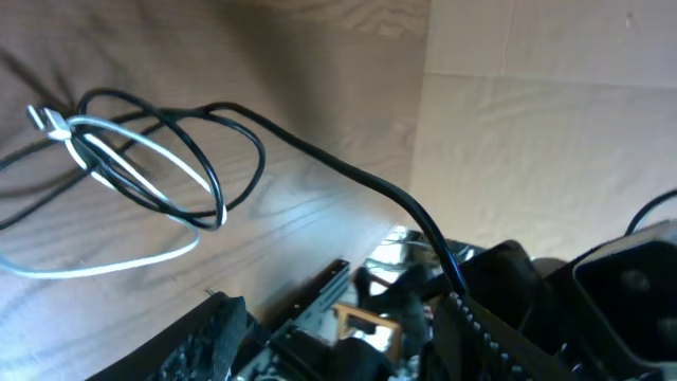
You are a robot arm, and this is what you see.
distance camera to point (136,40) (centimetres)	24.1
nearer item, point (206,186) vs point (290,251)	point (206,186)
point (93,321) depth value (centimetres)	26.0
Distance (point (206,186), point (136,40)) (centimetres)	13.1
